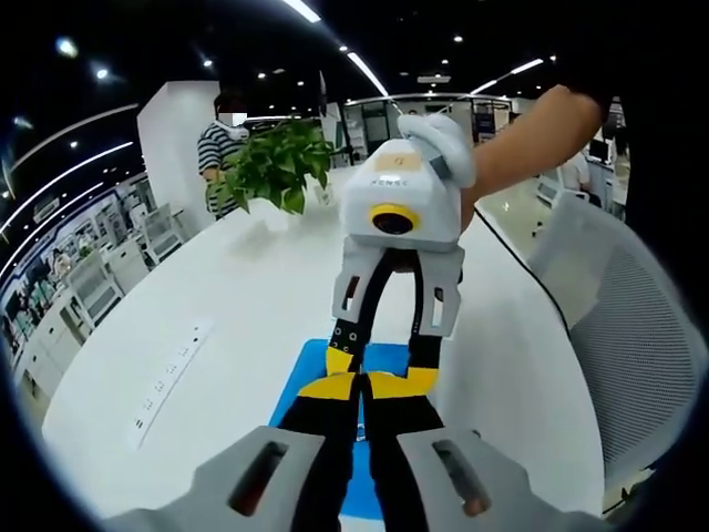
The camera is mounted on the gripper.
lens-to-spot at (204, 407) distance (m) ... 0.2
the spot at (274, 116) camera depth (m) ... 4.2
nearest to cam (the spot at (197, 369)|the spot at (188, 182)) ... spot at (197, 369)
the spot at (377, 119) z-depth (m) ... 5.4
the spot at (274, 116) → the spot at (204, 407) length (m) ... 5.6
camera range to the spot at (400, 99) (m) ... 4.9
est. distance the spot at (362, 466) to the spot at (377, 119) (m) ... 6.7
